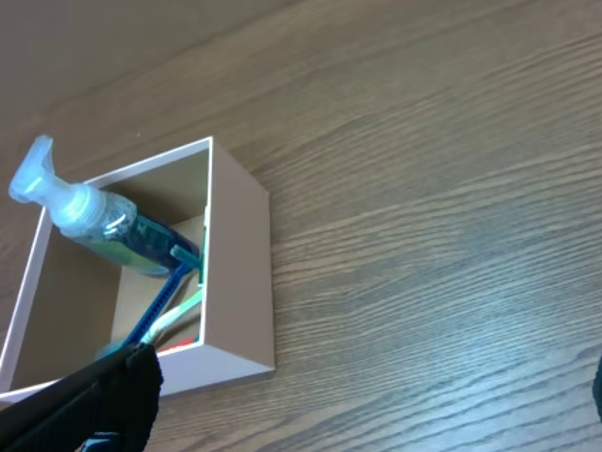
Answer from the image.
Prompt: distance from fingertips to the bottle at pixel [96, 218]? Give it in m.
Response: About 0.372 m.

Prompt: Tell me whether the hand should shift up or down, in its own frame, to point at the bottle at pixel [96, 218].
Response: Down.

